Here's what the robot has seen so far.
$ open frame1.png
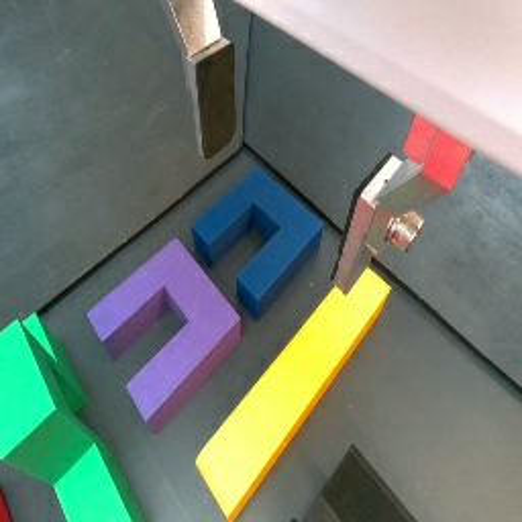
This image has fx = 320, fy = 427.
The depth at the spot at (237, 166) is 42.1cm.
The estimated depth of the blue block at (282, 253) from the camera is 31.8cm.
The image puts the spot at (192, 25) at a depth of 14.2cm.
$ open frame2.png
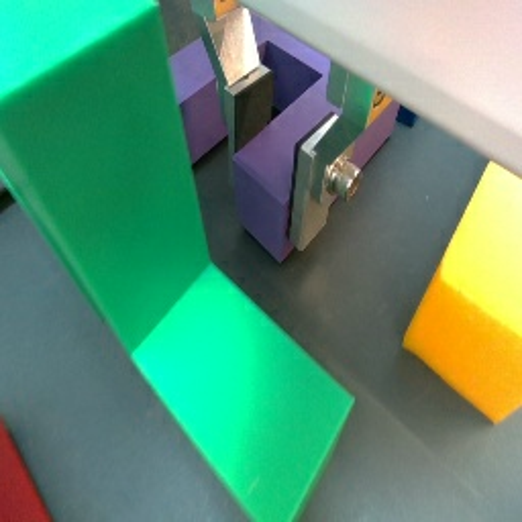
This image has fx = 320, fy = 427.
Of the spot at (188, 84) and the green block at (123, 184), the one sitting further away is the spot at (188, 84).
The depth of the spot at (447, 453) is 10.9cm.
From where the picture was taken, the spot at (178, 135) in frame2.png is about 6.9cm away.
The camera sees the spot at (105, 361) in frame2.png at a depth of 13.3cm.
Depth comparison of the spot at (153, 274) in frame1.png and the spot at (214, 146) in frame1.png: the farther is the spot at (153, 274) in frame1.png.
